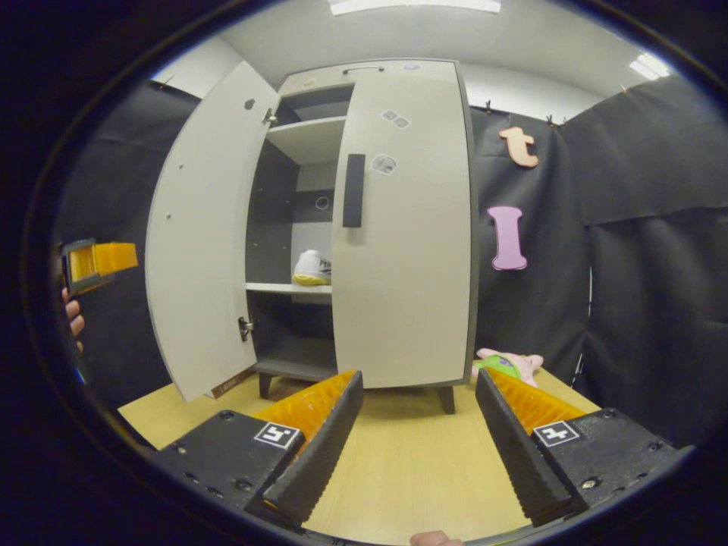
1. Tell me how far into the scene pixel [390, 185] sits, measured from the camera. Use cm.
41.1
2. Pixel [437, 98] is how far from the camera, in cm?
38.8
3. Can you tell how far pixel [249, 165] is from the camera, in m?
0.464
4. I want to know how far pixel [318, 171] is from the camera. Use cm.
74.1
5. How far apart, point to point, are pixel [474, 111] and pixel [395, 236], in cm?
104.6
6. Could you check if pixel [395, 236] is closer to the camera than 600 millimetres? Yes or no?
Yes.
